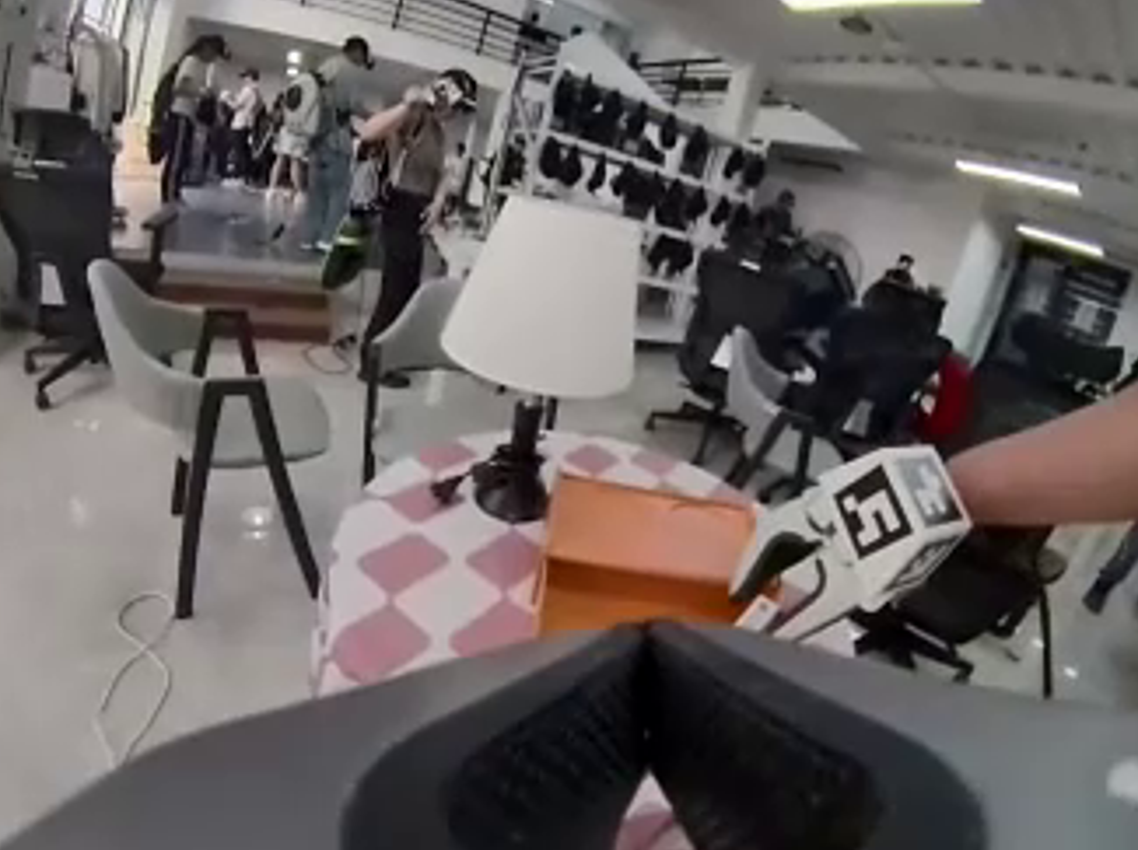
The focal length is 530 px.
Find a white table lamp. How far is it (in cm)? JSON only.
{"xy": [551, 299], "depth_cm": 51.8}
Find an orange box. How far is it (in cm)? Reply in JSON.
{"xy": [628, 554], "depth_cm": 50.5}
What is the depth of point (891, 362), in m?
2.07
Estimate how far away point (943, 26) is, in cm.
271.4
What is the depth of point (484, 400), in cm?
262.5
